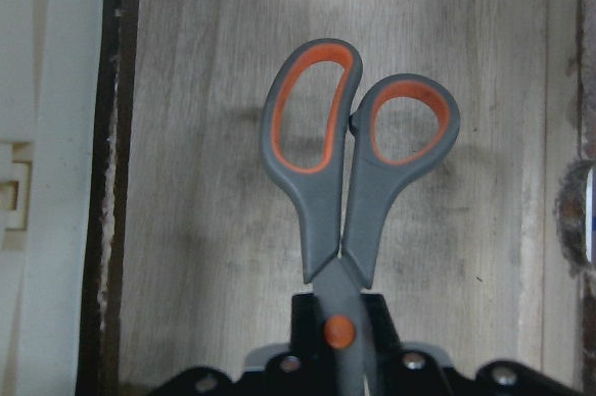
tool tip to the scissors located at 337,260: 2.3 cm
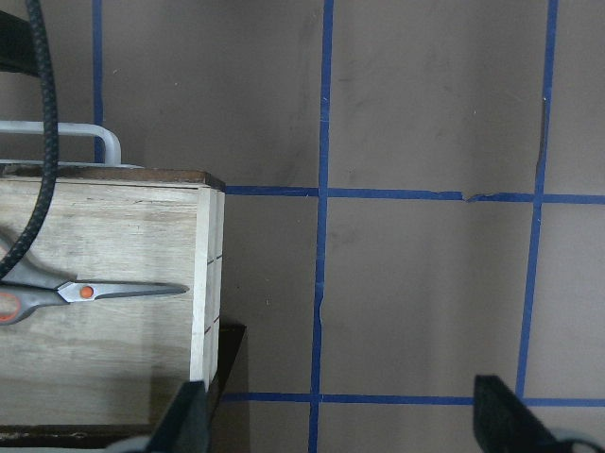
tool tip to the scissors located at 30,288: 30.7 cm
